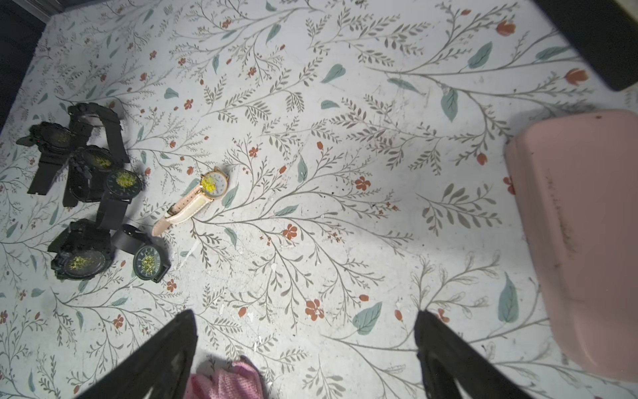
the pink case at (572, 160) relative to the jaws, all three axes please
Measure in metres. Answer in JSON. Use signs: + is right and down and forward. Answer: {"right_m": 0.19, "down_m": -0.04, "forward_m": 0.09}
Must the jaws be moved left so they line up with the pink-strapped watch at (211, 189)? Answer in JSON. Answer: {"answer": true}
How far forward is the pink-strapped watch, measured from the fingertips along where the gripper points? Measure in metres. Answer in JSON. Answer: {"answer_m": 0.18}
